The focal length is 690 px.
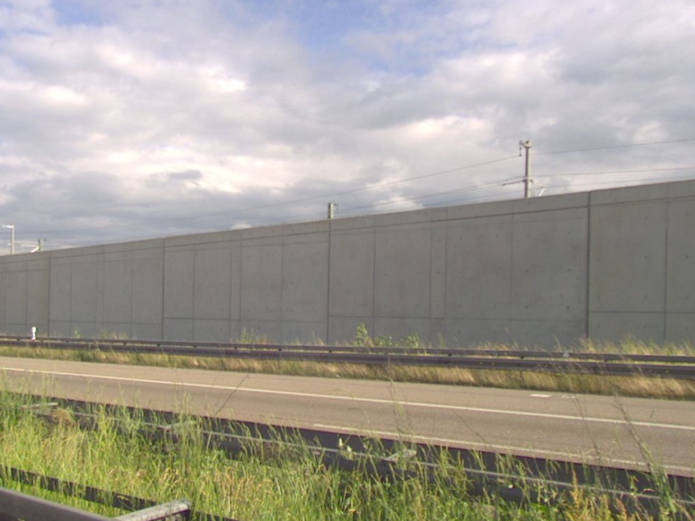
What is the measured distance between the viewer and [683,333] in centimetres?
2241

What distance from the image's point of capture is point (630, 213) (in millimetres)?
23418

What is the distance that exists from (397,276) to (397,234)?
5.23 feet

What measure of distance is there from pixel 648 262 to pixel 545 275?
2.99 meters

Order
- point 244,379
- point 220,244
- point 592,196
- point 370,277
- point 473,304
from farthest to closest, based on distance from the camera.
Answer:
point 220,244 → point 370,277 → point 473,304 → point 592,196 → point 244,379

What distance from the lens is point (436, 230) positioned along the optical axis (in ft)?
87.7

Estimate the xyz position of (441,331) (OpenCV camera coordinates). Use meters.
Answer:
(3.39, 2.58, 26.32)

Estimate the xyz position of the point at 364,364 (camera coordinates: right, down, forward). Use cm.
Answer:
(46, 305, 2101)

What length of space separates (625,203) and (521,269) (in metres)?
3.67

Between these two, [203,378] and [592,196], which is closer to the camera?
[203,378]

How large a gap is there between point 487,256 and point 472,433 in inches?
632

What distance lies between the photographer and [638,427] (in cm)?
1127

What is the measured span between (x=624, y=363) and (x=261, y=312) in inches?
637

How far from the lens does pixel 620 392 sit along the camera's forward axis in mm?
16978

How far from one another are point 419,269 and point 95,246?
64.3 ft

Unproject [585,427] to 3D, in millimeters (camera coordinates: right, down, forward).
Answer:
(3575, 2494, 11125)

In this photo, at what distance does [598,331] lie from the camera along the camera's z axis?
23577mm

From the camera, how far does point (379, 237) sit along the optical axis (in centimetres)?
2798

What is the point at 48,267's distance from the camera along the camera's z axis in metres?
39.6

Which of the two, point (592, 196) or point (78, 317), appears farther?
point (78, 317)

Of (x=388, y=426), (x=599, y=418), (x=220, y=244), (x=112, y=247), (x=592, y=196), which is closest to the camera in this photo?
(x=388, y=426)

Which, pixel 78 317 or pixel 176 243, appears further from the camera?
pixel 78 317

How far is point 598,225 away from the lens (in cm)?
2389
